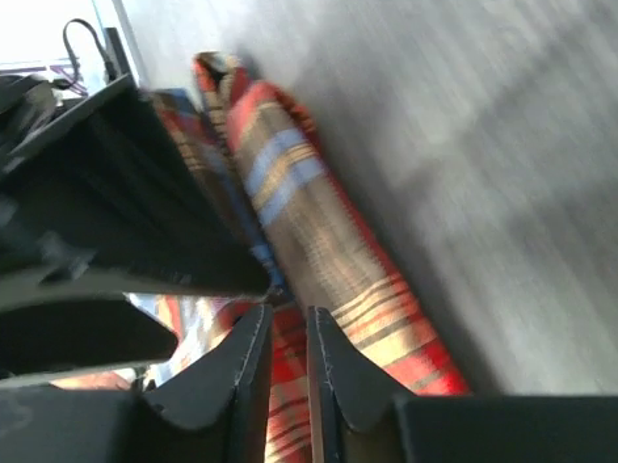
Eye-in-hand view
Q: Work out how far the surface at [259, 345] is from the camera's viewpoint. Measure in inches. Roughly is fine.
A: The surface at [259, 345] sits about 4 in away.
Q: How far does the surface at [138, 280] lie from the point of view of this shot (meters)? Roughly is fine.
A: It's about 0.14 m away.
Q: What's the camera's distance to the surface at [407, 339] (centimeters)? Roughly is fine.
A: 16 cm, roughly.
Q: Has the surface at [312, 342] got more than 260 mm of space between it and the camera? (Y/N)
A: N
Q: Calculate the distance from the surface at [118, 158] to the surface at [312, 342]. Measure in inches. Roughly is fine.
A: They're about 3 in apart.
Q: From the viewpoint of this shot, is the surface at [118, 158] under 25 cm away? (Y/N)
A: Y
